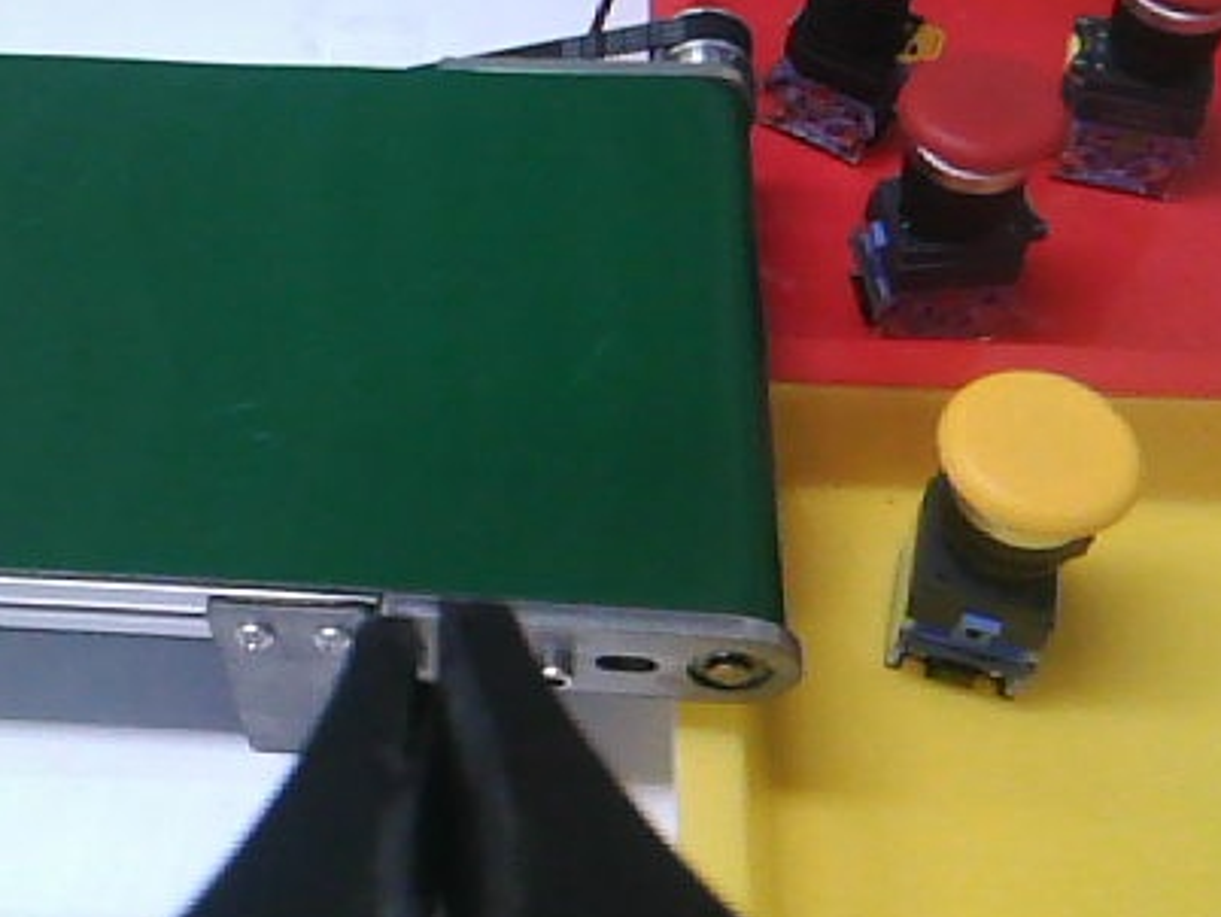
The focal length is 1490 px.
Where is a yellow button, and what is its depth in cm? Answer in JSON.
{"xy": [1043, 460], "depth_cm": 29.0}
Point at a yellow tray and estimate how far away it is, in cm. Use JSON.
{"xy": [1131, 869], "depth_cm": 31.5}
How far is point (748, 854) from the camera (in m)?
0.294
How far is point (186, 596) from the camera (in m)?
0.294
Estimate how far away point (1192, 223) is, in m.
0.423
